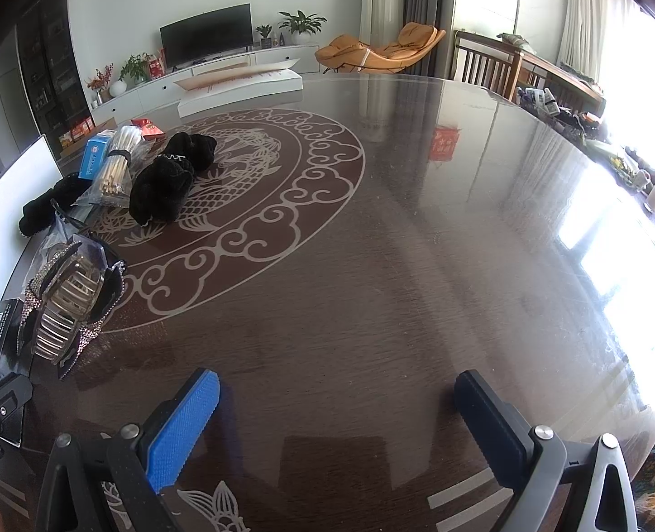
Input: hey which is further back, the point at <433, 293> or the point at <508, 441>
Output: The point at <433, 293>.
Input: Tell me which of the point at <504, 371> and the point at <470, 97> sits nearer to the lens.
Output: The point at <504, 371>.
Input: Find the distance between the point at <508, 441> and the point at <470, 97>. Use centimeters.
Output: 58.6 cm.
Input: Quick one: depth of the point at <480, 356>, in centimeters?
Output: 11.4 cm.
Input: Does the camera see the point at <225, 288> from a shorter distance than the point at <494, 184>?
Output: Yes.
